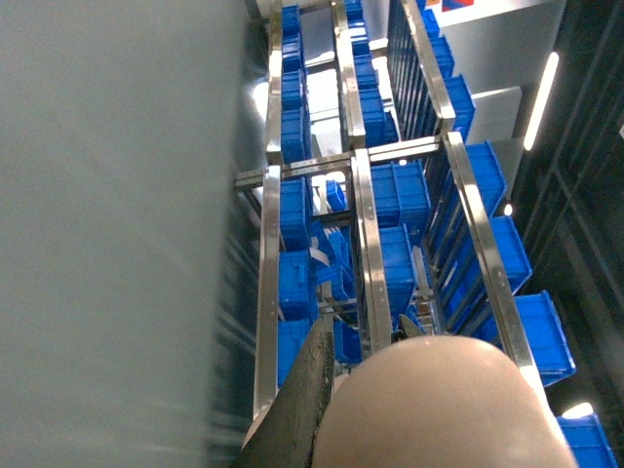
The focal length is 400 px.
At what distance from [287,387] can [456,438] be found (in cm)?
3.2

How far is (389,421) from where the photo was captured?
6.8 centimetres

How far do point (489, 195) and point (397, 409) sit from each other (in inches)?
87.29

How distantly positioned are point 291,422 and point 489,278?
184.5 centimetres

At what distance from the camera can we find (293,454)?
0.062 m

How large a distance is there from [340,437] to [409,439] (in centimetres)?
1.2

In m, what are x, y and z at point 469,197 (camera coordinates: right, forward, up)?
(0.755, 2.005, 0.231)

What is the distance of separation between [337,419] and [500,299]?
179.5 centimetres

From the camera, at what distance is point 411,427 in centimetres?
6.6

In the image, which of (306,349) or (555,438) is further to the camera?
(306,349)

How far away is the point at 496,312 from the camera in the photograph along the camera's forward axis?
65.81 inches

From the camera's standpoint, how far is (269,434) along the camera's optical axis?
0.210 ft

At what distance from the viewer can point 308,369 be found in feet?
0.263

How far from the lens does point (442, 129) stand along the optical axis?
2.381 metres

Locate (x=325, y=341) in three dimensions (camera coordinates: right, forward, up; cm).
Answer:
(0.1, 9.2, -2.3)

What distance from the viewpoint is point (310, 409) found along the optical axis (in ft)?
0.239

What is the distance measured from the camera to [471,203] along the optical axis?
198.3 centimetres

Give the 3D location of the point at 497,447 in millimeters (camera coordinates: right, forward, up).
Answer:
(28, 62, -33)
